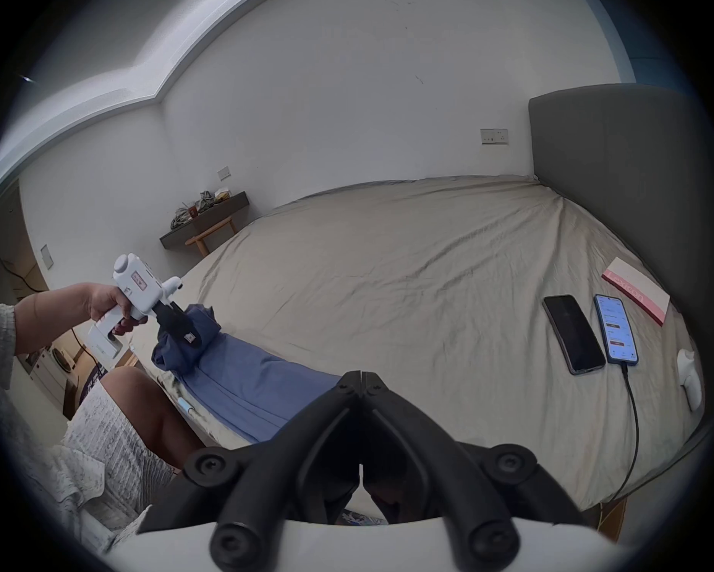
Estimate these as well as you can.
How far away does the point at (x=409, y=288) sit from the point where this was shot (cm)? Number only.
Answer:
43.4
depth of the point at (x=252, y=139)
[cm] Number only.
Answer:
136.6
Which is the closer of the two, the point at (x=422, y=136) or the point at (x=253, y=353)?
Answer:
point at (x=253, y=353)
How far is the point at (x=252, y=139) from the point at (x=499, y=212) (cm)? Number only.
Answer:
179.2
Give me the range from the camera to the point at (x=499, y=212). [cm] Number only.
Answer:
61.9
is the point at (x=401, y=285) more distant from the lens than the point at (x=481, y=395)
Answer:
Yes.
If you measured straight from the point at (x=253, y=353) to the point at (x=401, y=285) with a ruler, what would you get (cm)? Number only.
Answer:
32.4
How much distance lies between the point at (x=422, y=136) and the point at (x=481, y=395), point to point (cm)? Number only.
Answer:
137.1
